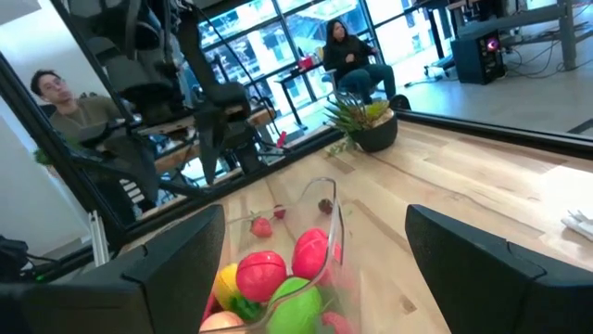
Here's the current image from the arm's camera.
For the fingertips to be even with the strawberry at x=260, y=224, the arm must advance 34 cm.
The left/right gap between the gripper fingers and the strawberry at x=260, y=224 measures 7 cm left.
